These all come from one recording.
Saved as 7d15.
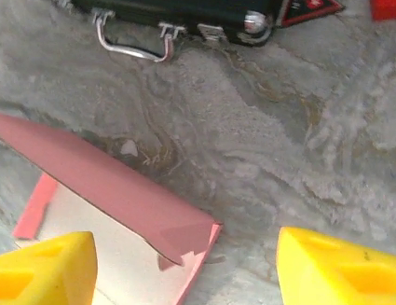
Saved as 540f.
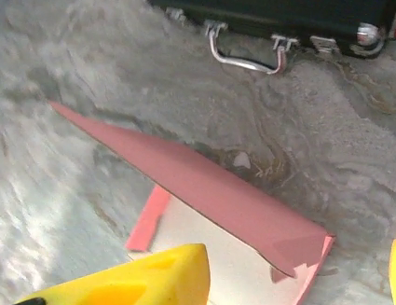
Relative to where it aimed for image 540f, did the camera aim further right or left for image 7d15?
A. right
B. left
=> A
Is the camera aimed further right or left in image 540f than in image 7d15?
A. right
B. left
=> B
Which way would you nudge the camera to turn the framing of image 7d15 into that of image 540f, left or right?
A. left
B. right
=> A
